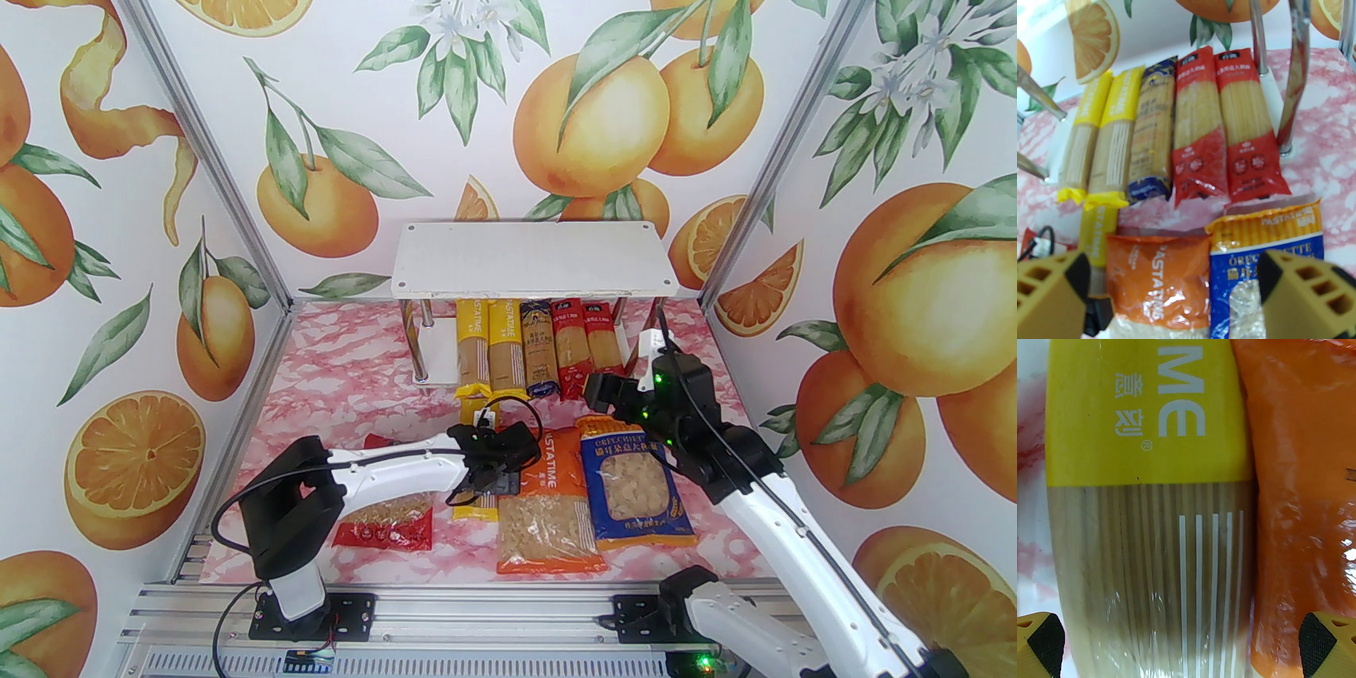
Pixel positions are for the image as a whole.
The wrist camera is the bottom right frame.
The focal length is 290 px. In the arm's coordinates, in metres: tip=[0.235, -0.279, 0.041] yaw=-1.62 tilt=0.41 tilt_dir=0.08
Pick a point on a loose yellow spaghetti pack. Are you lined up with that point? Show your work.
Loose yellow spaghetti pack: pixel (1149, 461)
Where the gripper would land: (1165, 617)
Gap right in the picture ~ -0.005 m
Gap up in the picture ~ 0.055 m
Picture right, in the arm's axes = (cos(yaw), sin(yaw)) = (cos(-1.62), sin(-1.62)) = (-0.049, -0.999)
Picture up, in the arm's axes = (-sin(yaw), cos(yaw)) = (0.999, -0.049)
Move = gap right * picture right + gap up * picture up = -0.005 * (-0.049, -0.999) + 0.055 * (0.999, -0.049) = (0.055, 0.002) m
Target = tip + move = (0.235, -0.279) + (0.055, 0.002) = (0.290, -0.277) m
Distance to move = sqrt(0.055**2 + 0.002**2) = 0.055 m
Lined up (within 0.02 m)? 0.055 >= 0.02, so no
